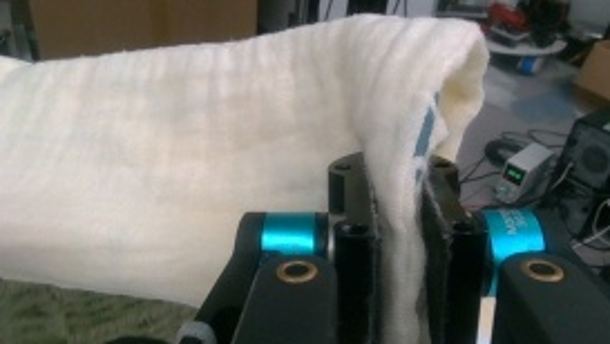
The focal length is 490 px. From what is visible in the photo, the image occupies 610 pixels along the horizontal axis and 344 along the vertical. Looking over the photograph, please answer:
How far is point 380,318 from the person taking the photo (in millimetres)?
83

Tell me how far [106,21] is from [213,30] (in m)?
0.353

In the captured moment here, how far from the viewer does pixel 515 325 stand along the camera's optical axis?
6.4cm

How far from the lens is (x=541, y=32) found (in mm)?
2715

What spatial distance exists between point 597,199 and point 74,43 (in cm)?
171.0

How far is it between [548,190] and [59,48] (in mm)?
1644

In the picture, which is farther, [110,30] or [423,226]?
[110,30]

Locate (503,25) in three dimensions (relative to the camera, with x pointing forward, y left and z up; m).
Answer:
(2.656, -1.118, 0.821)

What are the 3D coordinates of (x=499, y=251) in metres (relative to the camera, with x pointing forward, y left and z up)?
(0.078, -0.032, -0.013)

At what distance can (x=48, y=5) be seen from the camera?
59.93 inches

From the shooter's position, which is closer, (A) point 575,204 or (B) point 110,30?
(A) point 575,204

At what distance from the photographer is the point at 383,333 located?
8.3 cm

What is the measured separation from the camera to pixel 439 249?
0.078 m

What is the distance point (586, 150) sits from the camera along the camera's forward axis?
1390mm

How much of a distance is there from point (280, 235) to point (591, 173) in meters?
1.574

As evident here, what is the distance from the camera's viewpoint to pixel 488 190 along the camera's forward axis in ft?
5.613

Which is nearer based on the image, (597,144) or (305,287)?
(305,287)
